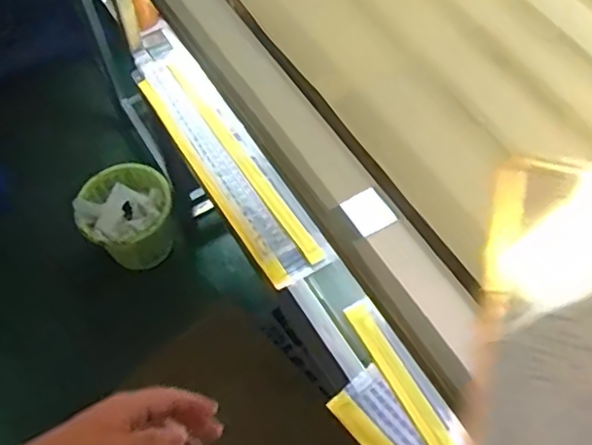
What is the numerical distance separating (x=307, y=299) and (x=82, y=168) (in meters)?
1.11

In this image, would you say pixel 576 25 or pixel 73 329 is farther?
pixel 73 329

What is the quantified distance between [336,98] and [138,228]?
924mm

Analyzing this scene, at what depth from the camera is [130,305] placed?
1.80 meters

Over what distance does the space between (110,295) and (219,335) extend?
449mm

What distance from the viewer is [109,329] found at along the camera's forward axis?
5.833 ft

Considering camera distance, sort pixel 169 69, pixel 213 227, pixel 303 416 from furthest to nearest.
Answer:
pixel 213 227, pixel 303 416, pixel 169 69

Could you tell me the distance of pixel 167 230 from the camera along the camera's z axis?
165.9cm

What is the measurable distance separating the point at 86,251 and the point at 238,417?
2.189 ft

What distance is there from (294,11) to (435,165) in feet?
0.87

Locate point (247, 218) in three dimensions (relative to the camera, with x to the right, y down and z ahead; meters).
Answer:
(-0.079, -0.006, 1.005)

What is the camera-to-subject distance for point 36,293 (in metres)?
1.74

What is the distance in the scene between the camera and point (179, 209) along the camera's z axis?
64.87 inches

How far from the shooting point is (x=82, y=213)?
154.5cm

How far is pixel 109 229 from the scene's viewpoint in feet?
5.04

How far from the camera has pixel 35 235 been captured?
172.1cm

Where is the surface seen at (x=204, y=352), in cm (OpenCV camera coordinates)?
(-22.6, 32.4, 151.7)

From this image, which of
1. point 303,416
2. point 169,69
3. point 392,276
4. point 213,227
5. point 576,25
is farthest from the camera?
point 213,227

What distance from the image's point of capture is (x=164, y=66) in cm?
114.3

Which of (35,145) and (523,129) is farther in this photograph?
(35,145)

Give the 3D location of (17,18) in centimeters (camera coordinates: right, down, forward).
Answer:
(-69.5, -50.7, 152.4)

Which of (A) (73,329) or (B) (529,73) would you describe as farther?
(A) (73,329)

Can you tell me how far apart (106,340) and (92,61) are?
783mm
